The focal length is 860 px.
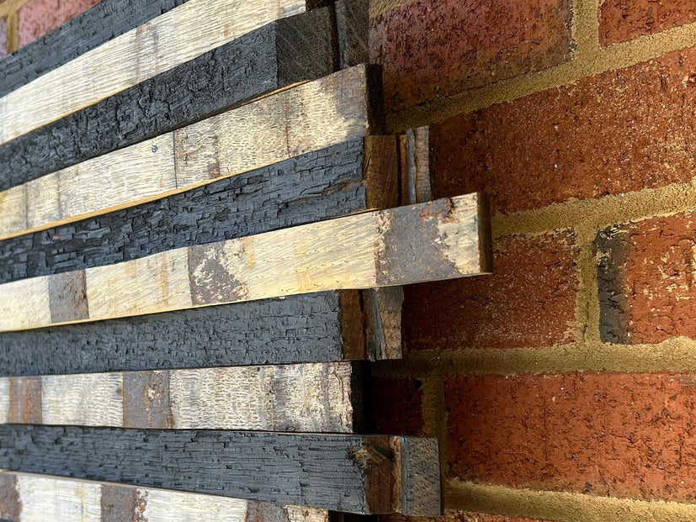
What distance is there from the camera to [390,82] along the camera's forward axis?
66 cm

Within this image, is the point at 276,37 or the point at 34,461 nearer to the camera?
the point at 276,37

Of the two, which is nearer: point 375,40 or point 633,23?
point 633,23

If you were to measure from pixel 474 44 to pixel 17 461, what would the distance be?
56 cm

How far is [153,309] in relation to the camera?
2.11ft

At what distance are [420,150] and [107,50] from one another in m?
0.33

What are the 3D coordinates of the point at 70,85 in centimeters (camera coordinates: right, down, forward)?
(-24, -15, 75)

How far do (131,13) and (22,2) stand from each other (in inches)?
15.2

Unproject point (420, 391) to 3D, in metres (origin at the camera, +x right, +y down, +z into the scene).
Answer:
(0.05, 0.09, 0.61)

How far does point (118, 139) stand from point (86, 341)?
0.57 feet

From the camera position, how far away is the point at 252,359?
0.57 m

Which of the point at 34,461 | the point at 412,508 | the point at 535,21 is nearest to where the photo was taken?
the point at 412,508

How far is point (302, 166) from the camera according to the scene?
0.54 m

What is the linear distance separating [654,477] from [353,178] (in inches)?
9.6

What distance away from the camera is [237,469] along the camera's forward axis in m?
0.58

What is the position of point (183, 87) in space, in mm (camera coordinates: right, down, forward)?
(-119, -124, 633)

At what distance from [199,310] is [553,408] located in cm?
25

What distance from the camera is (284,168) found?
0.56m

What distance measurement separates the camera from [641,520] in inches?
19.5

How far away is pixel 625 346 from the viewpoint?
1.67ft

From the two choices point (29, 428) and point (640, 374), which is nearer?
point (640, 374)

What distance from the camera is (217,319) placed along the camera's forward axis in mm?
600

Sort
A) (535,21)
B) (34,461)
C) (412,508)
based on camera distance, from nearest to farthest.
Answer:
(412,508) → (535,21) → (34,461)
